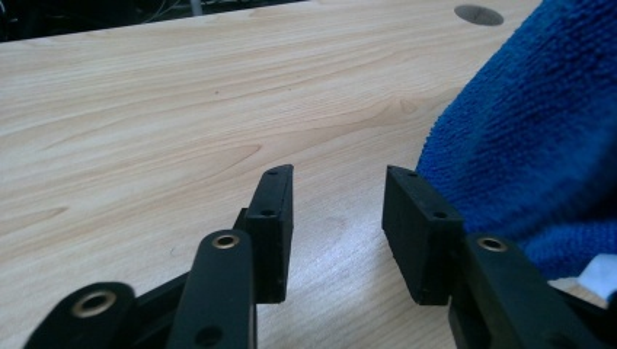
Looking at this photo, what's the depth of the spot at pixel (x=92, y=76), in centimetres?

21.5

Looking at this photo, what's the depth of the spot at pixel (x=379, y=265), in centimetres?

14.0

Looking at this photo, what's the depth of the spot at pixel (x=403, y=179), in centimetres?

9.6

